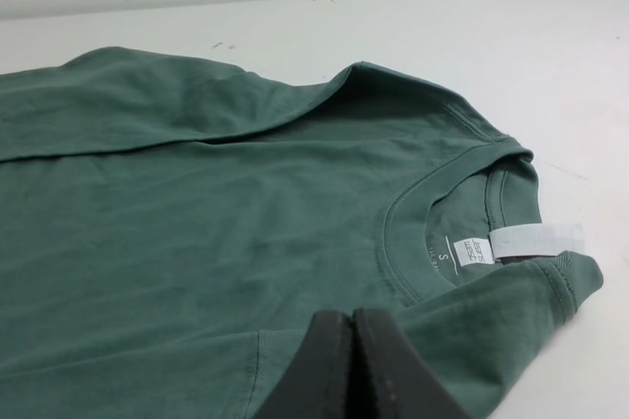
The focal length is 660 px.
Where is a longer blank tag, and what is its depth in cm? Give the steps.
Location: (533, 238)
Edge pixels: (490, 242), (583, 237)
Span in pixels = √((583 − 490)² + (242 − 237)²) = 93 px
Actual span ≈ 4.8 cm
Depth = focal length × actual span / span in pixels = 660 × 4.8 / 93 = 34.1 cm
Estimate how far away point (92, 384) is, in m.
0.299
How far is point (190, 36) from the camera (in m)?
0.654
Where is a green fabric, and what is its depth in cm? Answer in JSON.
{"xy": [122, 205], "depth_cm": 41.8}
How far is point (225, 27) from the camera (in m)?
0.670
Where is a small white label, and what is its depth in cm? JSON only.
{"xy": [475, 253], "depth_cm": 35.5}
